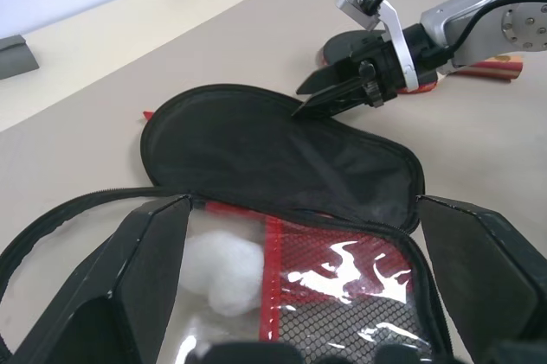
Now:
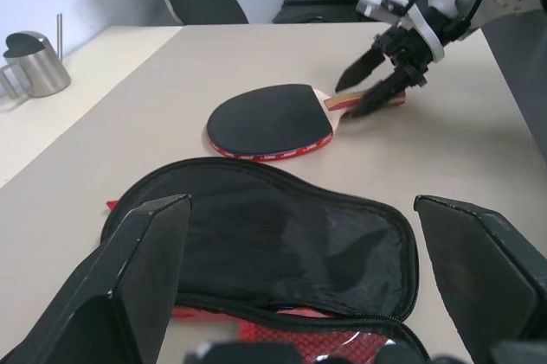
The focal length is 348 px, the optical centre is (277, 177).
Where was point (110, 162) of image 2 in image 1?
[235, 58]
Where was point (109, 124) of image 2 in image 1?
[238, 28]
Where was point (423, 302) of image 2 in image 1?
hidden
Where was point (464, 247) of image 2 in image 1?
on the gripper
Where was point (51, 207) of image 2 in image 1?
[183, 79]
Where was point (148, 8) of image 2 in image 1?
out of view
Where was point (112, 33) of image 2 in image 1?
out of view
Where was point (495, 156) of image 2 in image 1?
out of view
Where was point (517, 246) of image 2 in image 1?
on the gripper
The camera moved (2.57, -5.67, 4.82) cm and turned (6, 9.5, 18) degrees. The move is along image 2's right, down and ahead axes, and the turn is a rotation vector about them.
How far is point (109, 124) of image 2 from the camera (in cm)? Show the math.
Same point in image 1: (238, 28)
Lens distortion: small
Corrected for the turn = (238, 28) rotated by (-6, -9.5, -18) degrees = (142, 92)
Shift in x = 142 − 109 = 33 px
Pixels from centre = 142 − 277 = -135 px
Depth = (focal length × move right − pixels from centre × move ahead) / shift = (348 × 2.57 − (-135) × 4.82) / 33 = (894.36 − (-650.7)) / 33 = 1545.06 / 33 = 46.8 cm
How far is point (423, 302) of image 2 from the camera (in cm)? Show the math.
Same point in image 1: hidden, so can't triangulate
Estimated depth ≈ 24.7 cm
